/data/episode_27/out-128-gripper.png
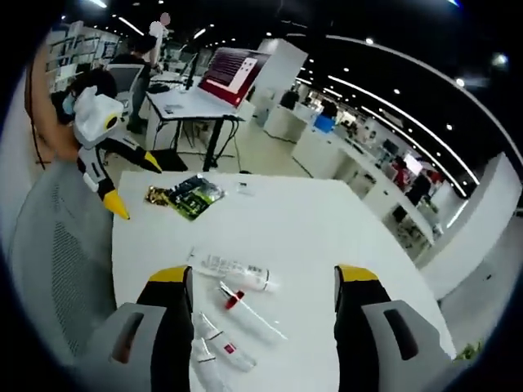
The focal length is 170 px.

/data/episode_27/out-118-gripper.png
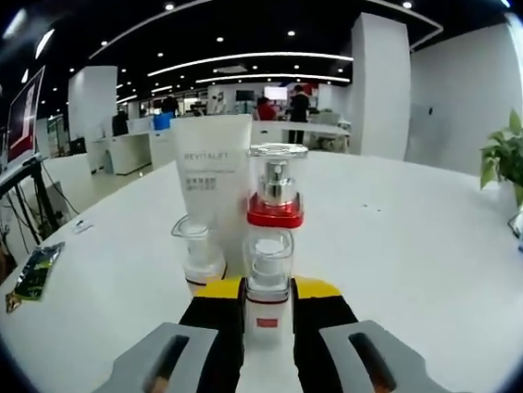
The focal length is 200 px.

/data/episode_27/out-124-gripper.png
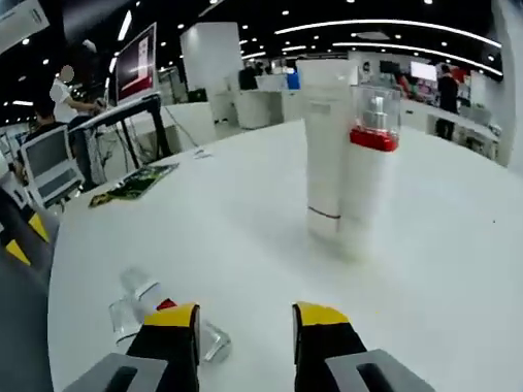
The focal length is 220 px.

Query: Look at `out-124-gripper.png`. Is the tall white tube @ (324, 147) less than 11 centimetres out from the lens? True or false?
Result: false
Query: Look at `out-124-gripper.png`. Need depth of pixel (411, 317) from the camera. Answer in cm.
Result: 13.4
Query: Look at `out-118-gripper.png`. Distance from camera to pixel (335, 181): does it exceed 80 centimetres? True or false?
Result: false
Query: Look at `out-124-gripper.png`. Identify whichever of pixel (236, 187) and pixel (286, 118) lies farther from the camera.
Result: pixel (286, 118)
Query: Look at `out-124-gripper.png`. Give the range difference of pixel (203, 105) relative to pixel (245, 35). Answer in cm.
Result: -250.0
